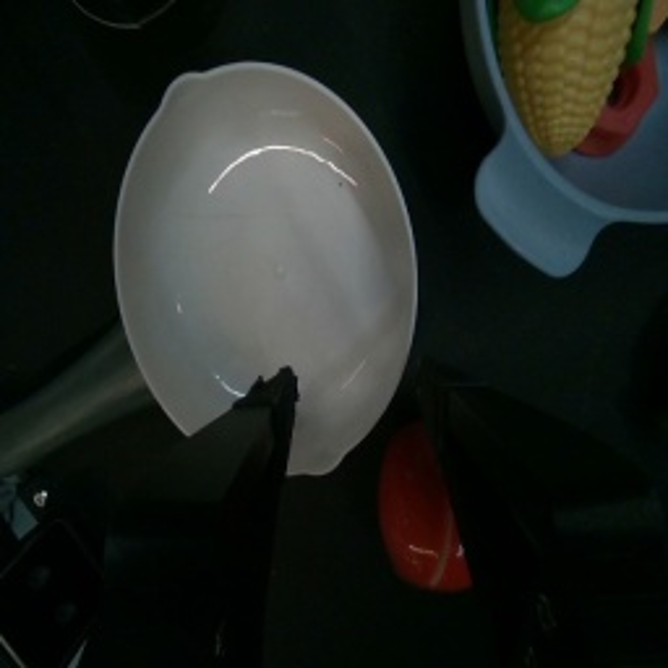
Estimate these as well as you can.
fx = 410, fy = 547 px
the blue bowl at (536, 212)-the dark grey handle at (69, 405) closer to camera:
the blue bowl
